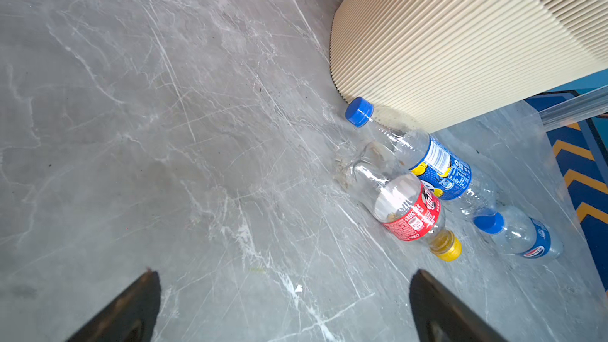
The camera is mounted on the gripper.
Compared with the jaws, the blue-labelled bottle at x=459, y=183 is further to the right in the image.
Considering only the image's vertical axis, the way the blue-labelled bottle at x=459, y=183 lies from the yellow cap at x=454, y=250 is up.
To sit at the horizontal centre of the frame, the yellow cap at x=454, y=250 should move left.
